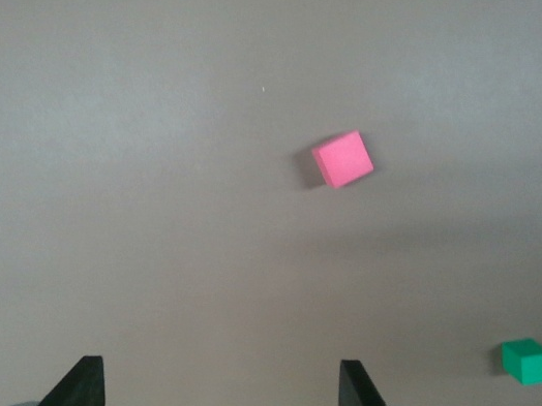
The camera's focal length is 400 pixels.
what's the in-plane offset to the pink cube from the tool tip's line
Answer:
Right 13.8 cm, then up 12.7 cm.
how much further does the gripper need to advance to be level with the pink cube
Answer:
Roughly 39.5 cm.
